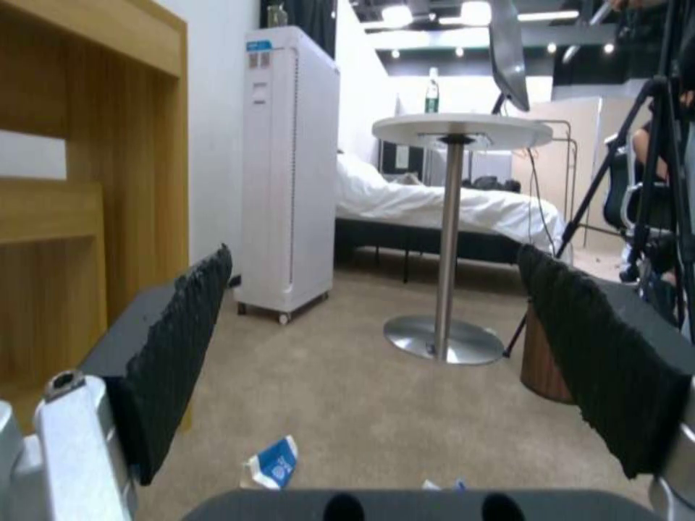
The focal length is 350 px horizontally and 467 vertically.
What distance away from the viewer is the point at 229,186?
210.1 cm

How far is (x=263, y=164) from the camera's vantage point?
5.198 ft

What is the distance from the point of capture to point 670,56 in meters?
1.123

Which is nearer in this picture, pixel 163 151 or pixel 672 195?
pixel 163 151

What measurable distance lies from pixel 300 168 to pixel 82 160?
0.854 metres

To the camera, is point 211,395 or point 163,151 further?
point 211,395

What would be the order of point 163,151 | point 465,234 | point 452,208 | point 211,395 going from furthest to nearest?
point 465,234, point 452,208, point 211,395, point 163,151

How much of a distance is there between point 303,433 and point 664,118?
1315mm

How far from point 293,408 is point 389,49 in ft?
19.535

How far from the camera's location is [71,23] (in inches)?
22.83

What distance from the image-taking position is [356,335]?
1.603 metres

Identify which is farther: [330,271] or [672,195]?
[330,271]

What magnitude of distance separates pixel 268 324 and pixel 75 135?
934 millimetres

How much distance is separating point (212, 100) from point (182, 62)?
3.951 feet

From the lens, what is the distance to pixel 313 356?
136.5 cm

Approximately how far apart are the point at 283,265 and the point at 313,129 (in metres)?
0.516

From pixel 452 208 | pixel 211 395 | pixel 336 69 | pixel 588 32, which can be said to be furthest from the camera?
pixel 588 32

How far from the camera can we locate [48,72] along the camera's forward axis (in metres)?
0.855

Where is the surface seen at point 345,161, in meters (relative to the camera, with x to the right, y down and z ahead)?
(-0.025, -0.589, 2.811)

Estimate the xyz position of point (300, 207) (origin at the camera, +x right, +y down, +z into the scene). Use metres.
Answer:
(-0.224, -0.182, 1.640)

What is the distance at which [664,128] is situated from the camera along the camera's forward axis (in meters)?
1.103

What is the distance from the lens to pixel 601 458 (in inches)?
36.28

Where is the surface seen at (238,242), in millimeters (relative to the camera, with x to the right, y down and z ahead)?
(-697, -81, 2220)
